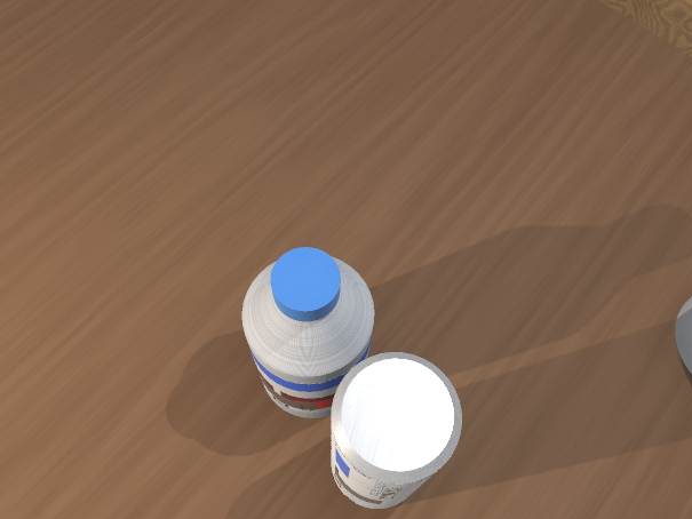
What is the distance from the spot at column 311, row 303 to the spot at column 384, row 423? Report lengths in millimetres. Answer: 58 mm
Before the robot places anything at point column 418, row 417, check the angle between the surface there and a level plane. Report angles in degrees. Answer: 0°
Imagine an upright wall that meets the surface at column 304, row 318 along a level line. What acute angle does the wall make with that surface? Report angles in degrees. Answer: 1°
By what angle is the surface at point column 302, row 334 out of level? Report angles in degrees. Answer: 55°
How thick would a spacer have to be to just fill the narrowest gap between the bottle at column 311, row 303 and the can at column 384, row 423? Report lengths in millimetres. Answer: 10 mm
